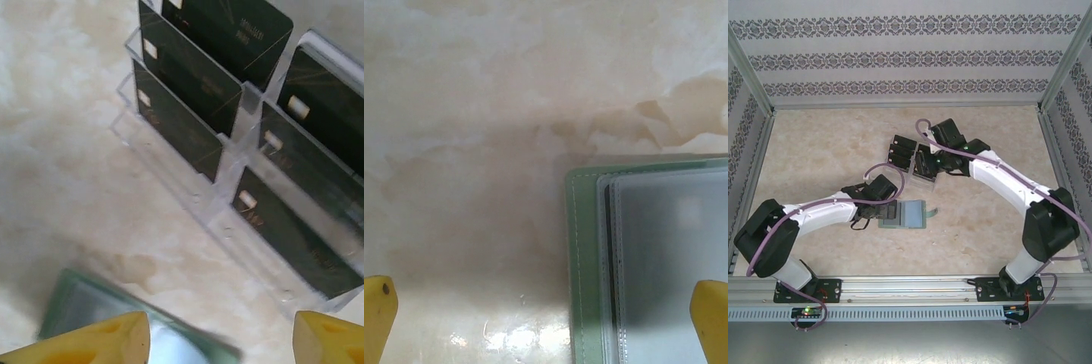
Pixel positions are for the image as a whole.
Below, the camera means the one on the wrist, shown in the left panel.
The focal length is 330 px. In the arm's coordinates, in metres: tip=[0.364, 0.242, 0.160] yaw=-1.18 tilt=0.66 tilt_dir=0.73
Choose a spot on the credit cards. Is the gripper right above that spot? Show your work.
Credit cards: at (228, 33)
Going straight down, the gripper lands at: (271, 286)
Gap right in the image ~ -0.008 m
Gap up in the image ~ 0.132 m
Image right, in the arm's axes = (cos(yaw), sin(yaw)) = (cos(-1.18), sin(-1.18)) = (0.381, -0.925)
Image up, in the arm's axes = (-sin(yaw), cos(yaw)) = (0.925, 0.381)
Move = gap right * image right + gap up * image up = -0.008 * (0.381, -0.925) + 0.132 * (0.925, 0.381) = (0.119, 0.058) m
Goal = tip + move = (0.364, 0.242) + (0.119, 0.058) = (0.483, 0.300) m
Distance to move = sqrt(0.119**2 + 0.058**2) = 0.132 m
Lined up (within 0.02 m)? 0.132 >= 0.02, so no
